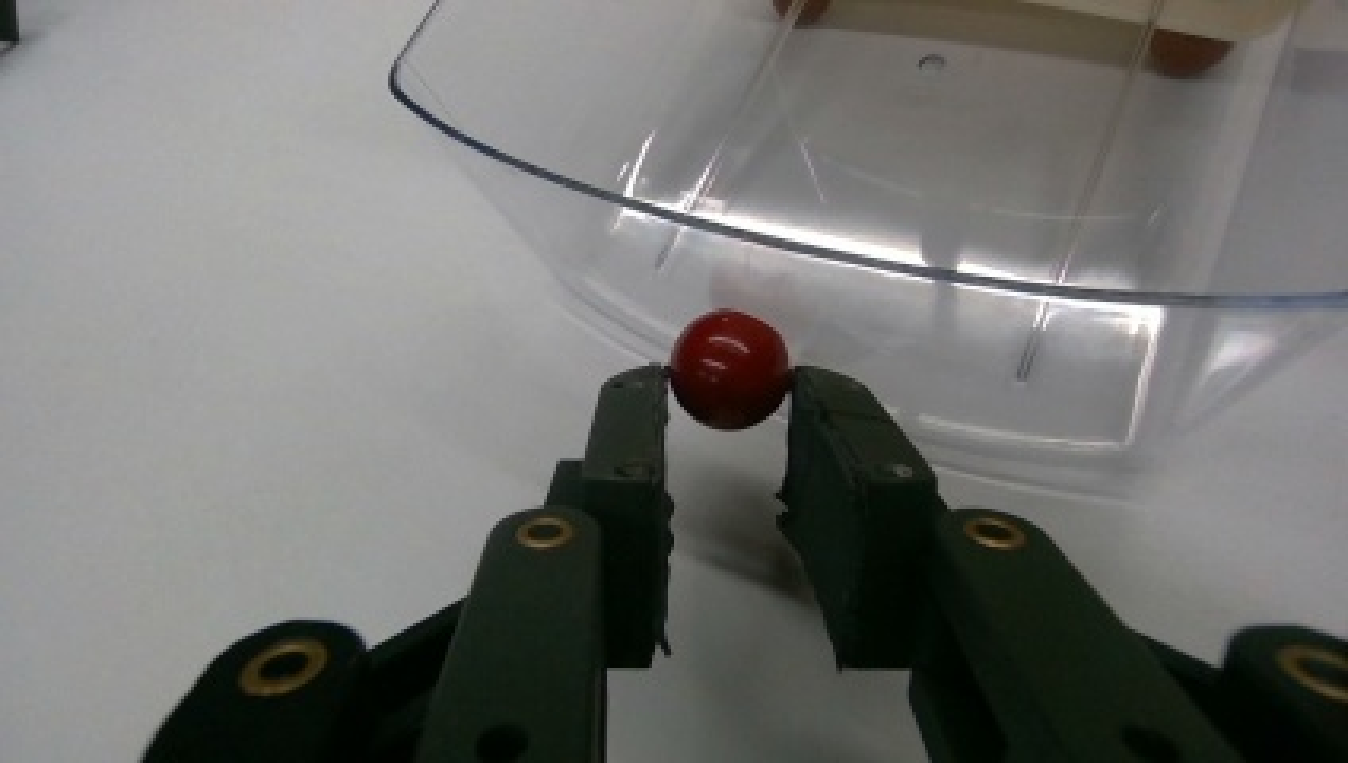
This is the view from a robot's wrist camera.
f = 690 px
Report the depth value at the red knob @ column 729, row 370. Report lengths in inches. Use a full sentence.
The distance between the lens and the red knob @ column 729, row 370 is 3.7 in.

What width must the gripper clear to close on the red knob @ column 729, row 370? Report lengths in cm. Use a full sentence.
The red knob @ column 729, row 370 measures 1.7 cm across.

